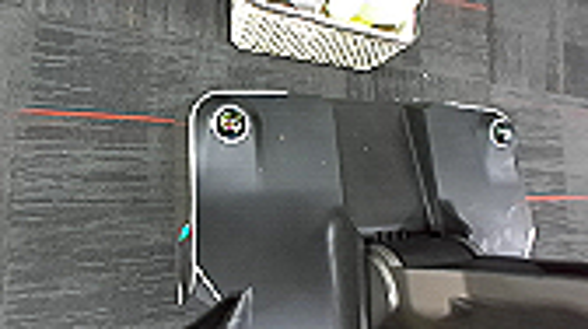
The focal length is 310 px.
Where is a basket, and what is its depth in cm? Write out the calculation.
Position in the image: (285, 33)
Endpoints: (233, 28), (411, 44)
Span in pixels = √((411 - 233)² + (44 - 28)²) = 179 px
True span ≈ 39.6 cm
Distance from the camera = focal length × true span / span in pixels = 310 × 39.6 / 179 = 68.6 cm
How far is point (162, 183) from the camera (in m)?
0.669
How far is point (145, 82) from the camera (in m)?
0.670
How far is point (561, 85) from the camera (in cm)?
115.2
